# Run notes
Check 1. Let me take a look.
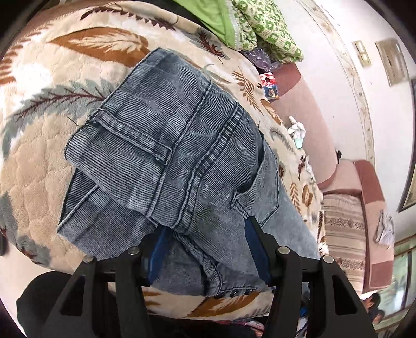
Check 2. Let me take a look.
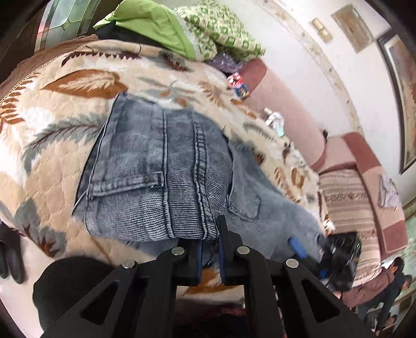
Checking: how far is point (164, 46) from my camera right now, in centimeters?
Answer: about 37.3 centimeters
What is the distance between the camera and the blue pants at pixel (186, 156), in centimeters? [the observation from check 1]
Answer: about 12.6 centimeters
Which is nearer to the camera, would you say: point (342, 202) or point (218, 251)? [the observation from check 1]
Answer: point (218, 251)
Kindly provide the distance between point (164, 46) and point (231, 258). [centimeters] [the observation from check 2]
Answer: about 57.8 centimeters
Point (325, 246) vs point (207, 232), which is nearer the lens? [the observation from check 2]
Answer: point (207, 232)
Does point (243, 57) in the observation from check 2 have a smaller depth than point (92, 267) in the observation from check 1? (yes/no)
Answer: no
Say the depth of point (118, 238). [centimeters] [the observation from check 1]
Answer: about 9.5 centimeters
